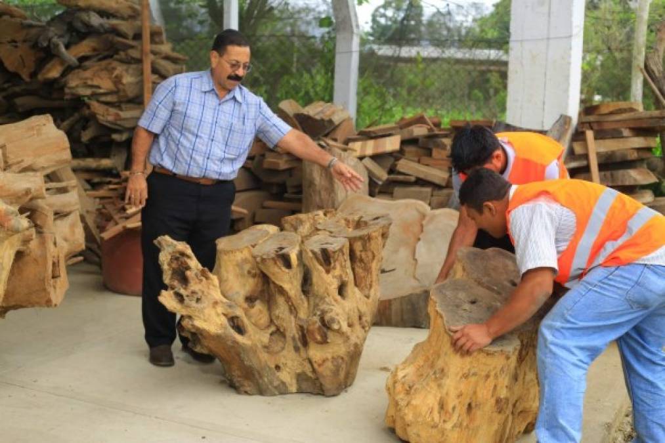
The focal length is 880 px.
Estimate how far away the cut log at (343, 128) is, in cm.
797.7
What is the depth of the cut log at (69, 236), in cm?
498.0
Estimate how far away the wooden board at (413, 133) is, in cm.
780.1
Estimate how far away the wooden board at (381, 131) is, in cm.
789.1
